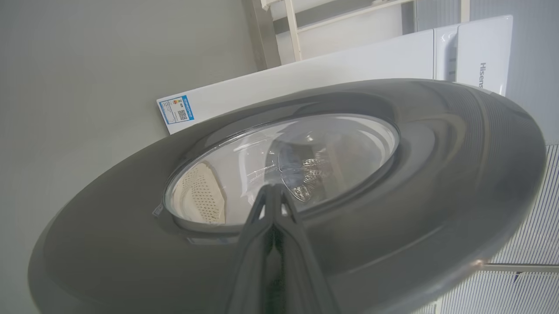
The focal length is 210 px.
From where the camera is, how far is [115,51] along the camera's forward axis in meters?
0.500

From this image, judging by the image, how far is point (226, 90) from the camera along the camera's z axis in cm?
50.7

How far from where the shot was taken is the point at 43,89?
375 millimetres

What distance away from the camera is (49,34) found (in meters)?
0.384

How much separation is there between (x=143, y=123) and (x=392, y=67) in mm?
588

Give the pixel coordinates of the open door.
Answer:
(436, 174)

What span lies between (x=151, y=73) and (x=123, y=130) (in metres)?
0.184

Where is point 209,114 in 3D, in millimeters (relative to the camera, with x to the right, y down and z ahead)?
(-181, -101, 555)

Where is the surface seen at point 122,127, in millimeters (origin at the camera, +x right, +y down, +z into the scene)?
(-379, -62, 507)

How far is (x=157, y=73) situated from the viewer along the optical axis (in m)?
0.602

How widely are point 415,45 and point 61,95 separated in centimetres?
65.5

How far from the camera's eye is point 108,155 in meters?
0.474

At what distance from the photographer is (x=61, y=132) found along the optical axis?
1.304 ft

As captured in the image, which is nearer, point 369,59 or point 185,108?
point 369,59

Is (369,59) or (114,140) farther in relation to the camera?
(114,140)

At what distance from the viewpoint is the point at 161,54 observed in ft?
2.026

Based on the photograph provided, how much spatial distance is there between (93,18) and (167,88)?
223 millimetres
